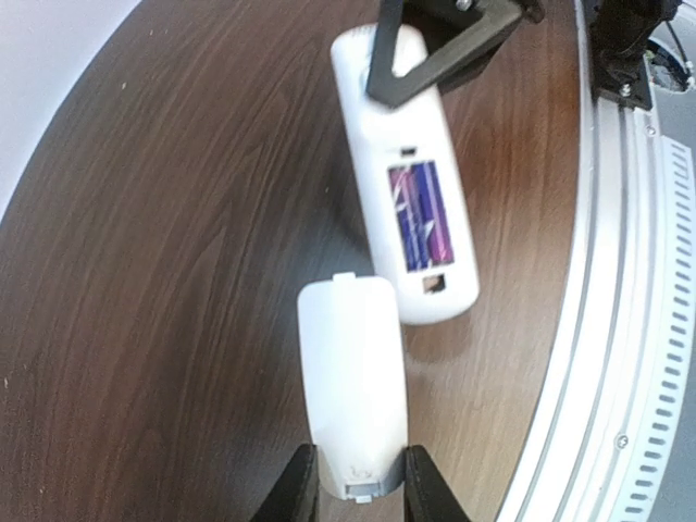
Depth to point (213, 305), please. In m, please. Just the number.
0.274
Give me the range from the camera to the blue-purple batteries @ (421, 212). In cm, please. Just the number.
14.7
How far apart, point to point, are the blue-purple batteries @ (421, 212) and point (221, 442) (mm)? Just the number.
224
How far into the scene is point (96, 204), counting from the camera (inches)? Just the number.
12.9
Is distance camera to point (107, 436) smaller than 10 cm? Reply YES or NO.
NO
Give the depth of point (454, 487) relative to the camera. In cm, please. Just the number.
21.4
